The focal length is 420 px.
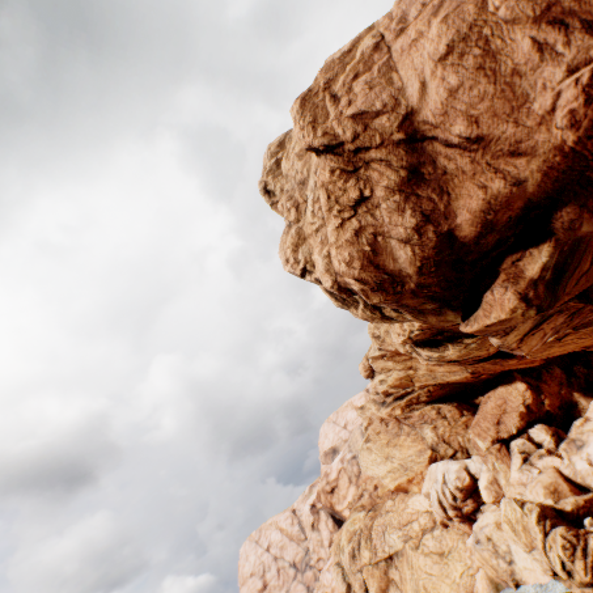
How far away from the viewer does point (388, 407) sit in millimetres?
63730

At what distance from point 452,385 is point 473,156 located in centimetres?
4855

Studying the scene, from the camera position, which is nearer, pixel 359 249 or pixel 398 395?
pixel 359 249

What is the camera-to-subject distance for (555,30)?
1387cm

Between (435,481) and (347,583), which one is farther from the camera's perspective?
(347,583)

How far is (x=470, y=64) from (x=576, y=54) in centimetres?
322

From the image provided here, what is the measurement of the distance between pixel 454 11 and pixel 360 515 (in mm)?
75885

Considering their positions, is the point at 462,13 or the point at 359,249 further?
the point at 359,249

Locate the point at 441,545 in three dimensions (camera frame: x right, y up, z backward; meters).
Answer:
(20.62, -35.01, -57.18)

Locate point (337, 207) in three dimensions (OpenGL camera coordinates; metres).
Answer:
(1.99, 4.18, -20.11)

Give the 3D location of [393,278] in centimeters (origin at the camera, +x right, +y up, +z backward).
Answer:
(456, 81, -1951)

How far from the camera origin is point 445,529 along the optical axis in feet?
193

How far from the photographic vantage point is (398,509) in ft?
220

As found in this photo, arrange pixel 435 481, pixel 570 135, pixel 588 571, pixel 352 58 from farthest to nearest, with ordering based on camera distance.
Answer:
1. pixel 435 481
2. pixel 588 571
3. pixel 352 58
4. pixel 570 135

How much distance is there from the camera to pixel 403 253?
18.7 m

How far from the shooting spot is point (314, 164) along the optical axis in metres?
23.7

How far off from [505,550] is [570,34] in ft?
161

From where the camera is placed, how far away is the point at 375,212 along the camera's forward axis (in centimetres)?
1909

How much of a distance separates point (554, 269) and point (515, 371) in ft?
143

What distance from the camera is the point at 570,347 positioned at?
3818 cm

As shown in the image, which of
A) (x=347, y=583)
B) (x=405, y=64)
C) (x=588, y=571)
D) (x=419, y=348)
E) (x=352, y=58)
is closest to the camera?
(x=405, y=64)

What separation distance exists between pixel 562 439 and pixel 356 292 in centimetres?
3894

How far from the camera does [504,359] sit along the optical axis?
44.6 m
